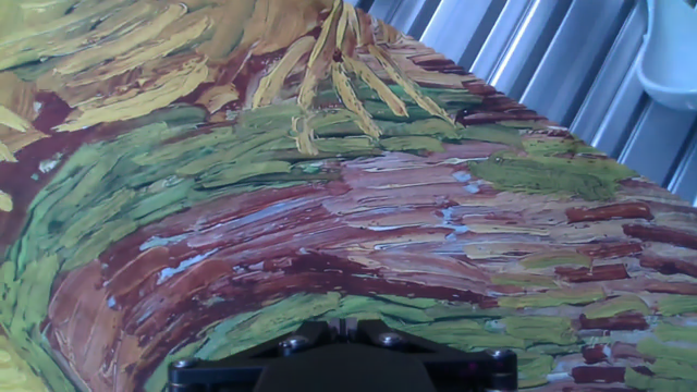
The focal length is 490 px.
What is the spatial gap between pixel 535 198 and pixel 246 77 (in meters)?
0.209

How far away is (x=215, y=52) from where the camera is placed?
1.082ft

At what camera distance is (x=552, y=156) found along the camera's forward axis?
0.331 m

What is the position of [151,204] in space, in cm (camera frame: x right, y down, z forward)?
(-13.1, 0.8, 32.2)

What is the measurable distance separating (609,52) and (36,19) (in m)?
0.386

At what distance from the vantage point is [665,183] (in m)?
0.332

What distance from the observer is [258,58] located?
1.084 ft

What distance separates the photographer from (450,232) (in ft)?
1.069

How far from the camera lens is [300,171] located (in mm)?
326

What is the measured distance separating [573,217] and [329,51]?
19.7 centimetres

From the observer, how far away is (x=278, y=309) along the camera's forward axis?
0.320m

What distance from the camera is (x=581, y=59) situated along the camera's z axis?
0.336 m

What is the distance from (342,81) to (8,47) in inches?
8.73

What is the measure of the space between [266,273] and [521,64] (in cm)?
22.1

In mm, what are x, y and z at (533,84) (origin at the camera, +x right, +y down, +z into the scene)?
(123, -73, 334)

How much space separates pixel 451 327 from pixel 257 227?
0.143m

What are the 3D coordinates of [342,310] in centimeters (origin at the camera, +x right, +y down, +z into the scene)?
(-0.6, 7.8, 32.1)

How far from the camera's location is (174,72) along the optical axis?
0.328 meters
